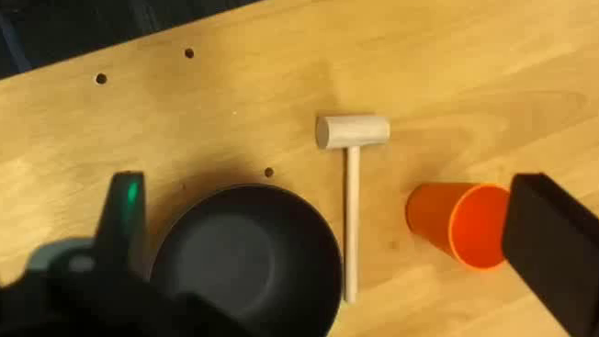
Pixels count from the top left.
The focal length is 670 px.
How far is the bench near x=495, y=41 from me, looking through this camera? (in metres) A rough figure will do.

0.72 metres

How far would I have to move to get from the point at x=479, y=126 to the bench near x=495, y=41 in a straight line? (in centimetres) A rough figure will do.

9 centimetres

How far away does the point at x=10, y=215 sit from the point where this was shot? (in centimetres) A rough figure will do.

54 centimetres

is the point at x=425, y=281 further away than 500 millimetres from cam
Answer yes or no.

Yes

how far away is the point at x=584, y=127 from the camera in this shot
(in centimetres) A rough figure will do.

78 centimetres

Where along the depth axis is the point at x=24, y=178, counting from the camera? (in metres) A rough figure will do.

0.54 metres

